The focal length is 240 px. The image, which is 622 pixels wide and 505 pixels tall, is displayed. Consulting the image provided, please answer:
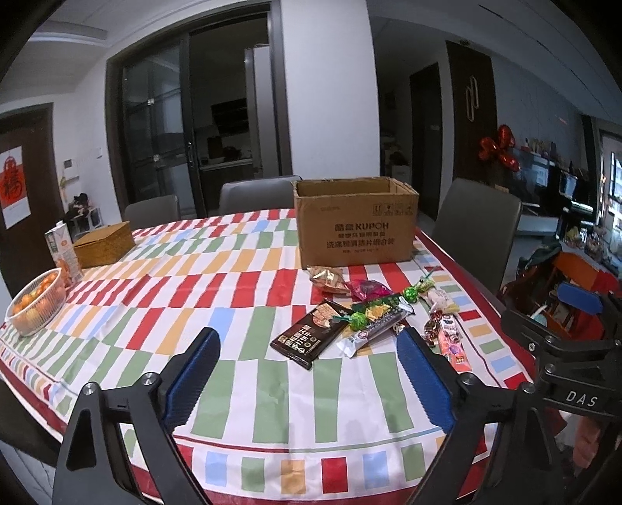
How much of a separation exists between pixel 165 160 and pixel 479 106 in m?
3.13

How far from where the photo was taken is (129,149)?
144.1 centimetres

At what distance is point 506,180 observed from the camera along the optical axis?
1.92 m

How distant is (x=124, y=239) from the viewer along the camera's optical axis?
0.64m

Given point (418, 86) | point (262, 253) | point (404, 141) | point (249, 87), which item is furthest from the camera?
point (404, 141)

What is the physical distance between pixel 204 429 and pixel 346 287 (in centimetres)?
29.0

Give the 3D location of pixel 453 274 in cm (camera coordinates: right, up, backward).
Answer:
(29.3, -2.0, -41.8)

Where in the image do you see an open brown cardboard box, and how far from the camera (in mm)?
[356,229], 432 mm

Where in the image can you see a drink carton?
(62, 250)

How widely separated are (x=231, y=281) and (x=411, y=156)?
3646 mm

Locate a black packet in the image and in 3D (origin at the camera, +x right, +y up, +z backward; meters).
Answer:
[306,336], at (-0.001, -0.093, -0.300)

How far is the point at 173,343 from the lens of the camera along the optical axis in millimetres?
306

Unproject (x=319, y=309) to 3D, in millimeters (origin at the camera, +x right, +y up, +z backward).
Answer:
(17, -65, -345)

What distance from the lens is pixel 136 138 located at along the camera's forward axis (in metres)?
1.40

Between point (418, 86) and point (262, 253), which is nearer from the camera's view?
point (262, 253)

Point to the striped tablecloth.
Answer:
[155,295]

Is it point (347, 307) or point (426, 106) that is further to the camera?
point (426, 106)

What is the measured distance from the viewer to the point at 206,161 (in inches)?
136.94

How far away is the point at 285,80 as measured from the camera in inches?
47.47

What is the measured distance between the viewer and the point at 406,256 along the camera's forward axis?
0.47 metres

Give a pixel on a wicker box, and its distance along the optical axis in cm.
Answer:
[103,242], 54.8 cm

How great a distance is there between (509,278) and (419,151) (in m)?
2.38
